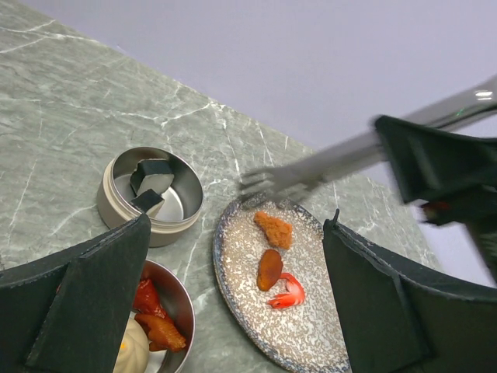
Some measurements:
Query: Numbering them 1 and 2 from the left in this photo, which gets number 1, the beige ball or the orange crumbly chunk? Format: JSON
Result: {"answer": "the beige ball"}
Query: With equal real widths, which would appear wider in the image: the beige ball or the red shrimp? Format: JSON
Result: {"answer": "the beige ball"}
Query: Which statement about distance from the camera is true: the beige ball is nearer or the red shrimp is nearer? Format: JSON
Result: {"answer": "the beige ball is nearer"}
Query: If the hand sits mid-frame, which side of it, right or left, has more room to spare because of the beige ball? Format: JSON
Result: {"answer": "right"}
